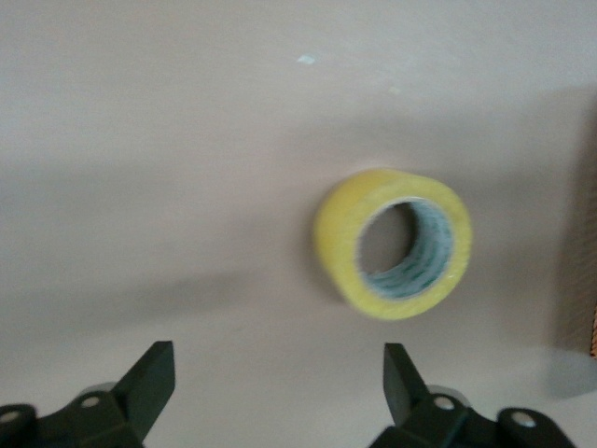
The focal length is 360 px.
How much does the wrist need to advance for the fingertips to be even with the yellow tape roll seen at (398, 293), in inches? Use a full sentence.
In the pointing direction, the distance still to close between the jaws and the yellow tape roll seen at (398, 293) is 4.4 in.

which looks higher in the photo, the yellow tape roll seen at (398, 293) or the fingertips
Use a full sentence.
In the photo, the yellow tape roll seen at (398, 293) appears higher than the fingertips.

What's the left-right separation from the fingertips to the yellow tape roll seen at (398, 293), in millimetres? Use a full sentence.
Compared with the fingertips, the yellow tape roll seen at (398, 293) sits off to the side by 84 mm to the right.

